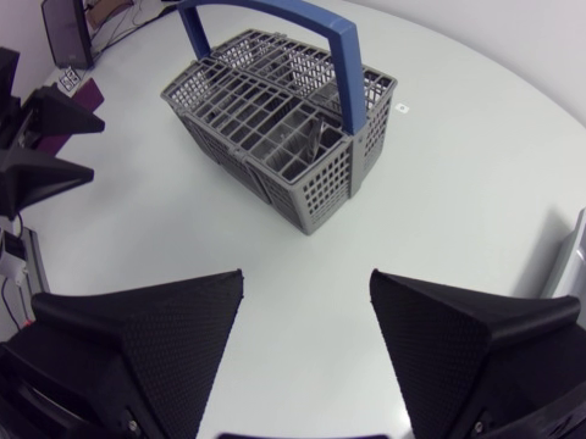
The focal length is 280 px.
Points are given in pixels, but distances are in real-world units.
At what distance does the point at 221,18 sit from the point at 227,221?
0.58 metres

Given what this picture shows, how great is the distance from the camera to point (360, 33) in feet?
1.44

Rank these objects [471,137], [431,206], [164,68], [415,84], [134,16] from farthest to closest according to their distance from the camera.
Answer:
1. [134,16]
2. [164,68]
3. [415,84]
4. [471,137]
5. [431,206]

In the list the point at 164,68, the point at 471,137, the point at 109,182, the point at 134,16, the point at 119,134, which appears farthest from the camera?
the point at 134,16

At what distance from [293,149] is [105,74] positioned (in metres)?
0.76

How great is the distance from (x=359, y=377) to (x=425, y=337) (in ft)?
0.70

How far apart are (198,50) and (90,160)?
0.35 meters

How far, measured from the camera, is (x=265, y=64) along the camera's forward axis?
26.2 cm

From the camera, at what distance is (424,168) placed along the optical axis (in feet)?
1.02

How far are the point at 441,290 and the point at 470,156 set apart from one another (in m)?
0.32

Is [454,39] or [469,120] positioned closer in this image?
[469,120]

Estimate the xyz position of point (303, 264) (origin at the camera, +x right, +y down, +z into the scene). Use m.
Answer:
(0.011, 0.047, 0.293)

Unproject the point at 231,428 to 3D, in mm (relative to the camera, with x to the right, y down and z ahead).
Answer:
(-70, 228, 233)

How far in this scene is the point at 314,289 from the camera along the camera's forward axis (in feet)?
0.92

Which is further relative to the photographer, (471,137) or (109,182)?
(109,182)

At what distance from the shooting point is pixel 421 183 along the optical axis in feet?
0.99

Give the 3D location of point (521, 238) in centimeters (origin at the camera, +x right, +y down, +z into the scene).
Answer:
(27.5, 2.7, 25.2)

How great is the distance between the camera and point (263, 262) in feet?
0.99

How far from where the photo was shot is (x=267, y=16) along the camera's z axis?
523 millimetres

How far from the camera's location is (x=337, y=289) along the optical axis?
0.28 m

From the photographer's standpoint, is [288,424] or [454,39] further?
[454,39]

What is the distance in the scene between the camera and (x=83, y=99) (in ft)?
1.84

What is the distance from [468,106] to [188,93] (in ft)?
1.27
